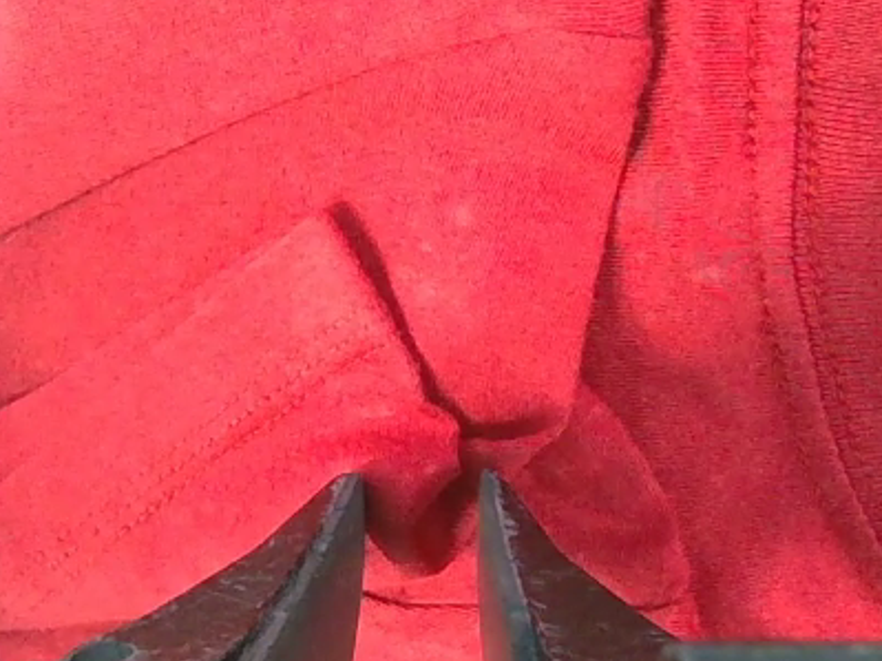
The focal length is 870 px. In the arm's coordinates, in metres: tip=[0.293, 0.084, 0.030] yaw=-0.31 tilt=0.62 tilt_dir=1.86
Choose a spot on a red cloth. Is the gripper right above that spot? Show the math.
Red cloth: pixel (169, 195)
Where the gripper would land: (423, 491)
Error right in the image ≈ -0.054 m
Error up in the image ≈ 0.047 m
Image right, in the arm's axes = (cos(yaw), sin(yaw)) = (cos(-0.31), sin(-0.31)) = (0.952, -0.305)
Image up, in the arm's axes = (-sin(yaw), cos(yaw)) = (0.305, 0.952)
Move = error right · image right + error up · image up = -0.054 · (0.952, -0.305) + 0.047 · (0.305, 0.952) = (-0.037, 0.061) m
New position = tip + move = (0.293, 0.084) + (-0.037, 0.061) = (0.256, 0.145) m
Length of the move = √((-0.037)² + 0.061²) = 0.071 m
Lined up (within 0.02 m)? 0.071 ≥ 0.02, so no
